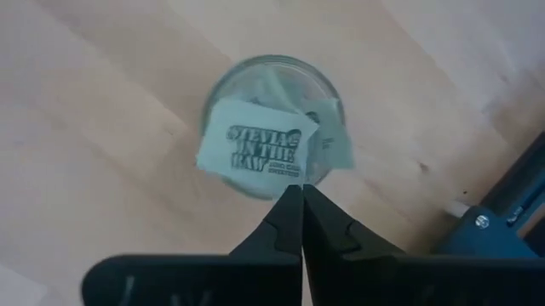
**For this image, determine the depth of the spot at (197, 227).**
Roughly 7.3 inches from the viewpoint.

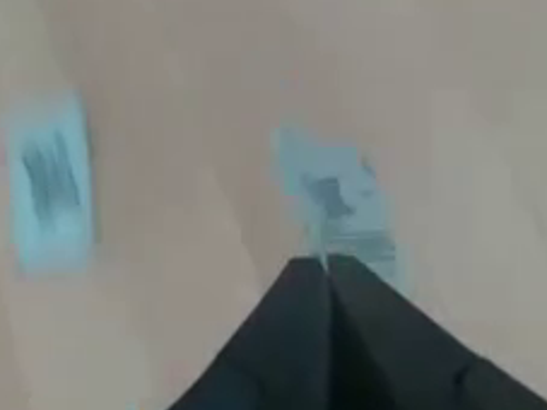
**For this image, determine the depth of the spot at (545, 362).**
Roughly 9.9 inches from the viewpoint.

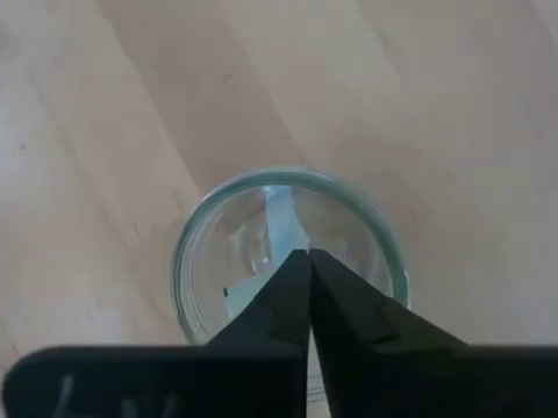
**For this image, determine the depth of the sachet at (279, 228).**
Roughly 6.0 inches from the viewpoint.

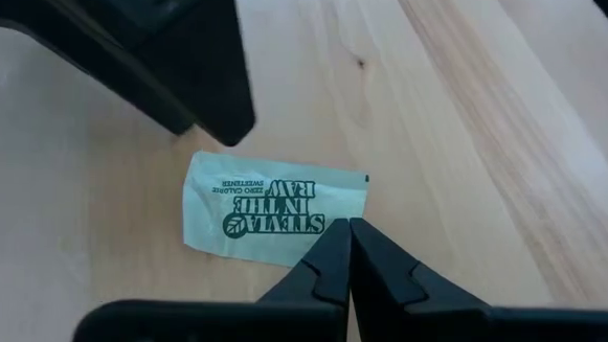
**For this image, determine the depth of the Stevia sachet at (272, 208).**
Roughly 4.5 inches from the viewpoint.

